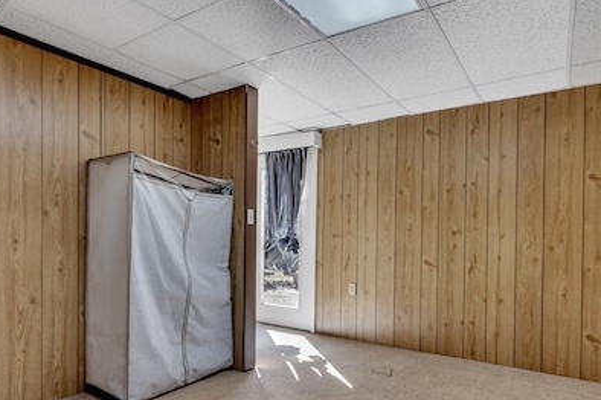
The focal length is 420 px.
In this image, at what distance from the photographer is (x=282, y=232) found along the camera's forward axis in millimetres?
4833

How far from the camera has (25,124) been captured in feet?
8.22

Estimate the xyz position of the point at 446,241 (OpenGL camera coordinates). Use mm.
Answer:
(1304, -387, -3714)

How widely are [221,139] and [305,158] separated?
1.42 metres

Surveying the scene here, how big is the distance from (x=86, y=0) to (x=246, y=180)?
1.55 meters

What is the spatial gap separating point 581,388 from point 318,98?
2.90m

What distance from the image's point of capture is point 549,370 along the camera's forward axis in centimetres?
316

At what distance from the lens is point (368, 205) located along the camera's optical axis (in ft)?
13.8

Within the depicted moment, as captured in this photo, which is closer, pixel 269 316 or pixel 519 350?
pixel 519 350

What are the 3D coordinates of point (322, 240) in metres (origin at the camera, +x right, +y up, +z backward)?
(0.24, -0.45, -4.48)

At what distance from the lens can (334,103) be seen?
3.62 metres

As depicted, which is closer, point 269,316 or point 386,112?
point 386,112

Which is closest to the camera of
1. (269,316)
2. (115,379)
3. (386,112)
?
(115,379)

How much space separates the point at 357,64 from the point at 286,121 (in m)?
1.44

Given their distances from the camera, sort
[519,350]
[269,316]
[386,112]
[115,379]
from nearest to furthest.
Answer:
[115,379], [519,350], [386,112], [269,316]

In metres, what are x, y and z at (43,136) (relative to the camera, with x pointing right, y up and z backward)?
(-1.59, 0.38, -2.59)

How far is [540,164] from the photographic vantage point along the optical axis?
11.0 ft

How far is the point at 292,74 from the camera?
3011mm

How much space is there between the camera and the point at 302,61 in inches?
111

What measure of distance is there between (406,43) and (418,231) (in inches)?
73.0

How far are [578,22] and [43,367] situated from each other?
3637 millimetres

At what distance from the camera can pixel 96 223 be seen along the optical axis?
2700mm

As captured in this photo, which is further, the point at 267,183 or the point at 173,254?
the point at 267,183
